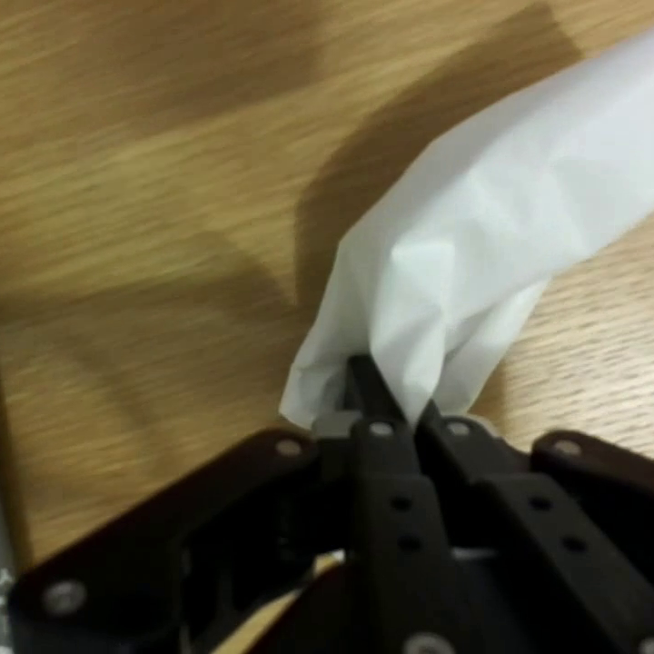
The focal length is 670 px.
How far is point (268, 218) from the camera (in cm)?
16.9
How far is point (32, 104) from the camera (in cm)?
16.8
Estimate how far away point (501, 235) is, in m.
0.13
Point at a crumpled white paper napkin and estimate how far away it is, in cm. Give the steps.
Pixel: (487, 213)
Endpoints: (447, 132), (570, 266)
Span in the image = sqrt((570 - 447)^2 + (266 - 132)^2) = 182 px
Physical span ≈ 3.7 cm
Distance = focal length * physical span / span in the image = 670 * 3.7 / 182 = 13.6 cm
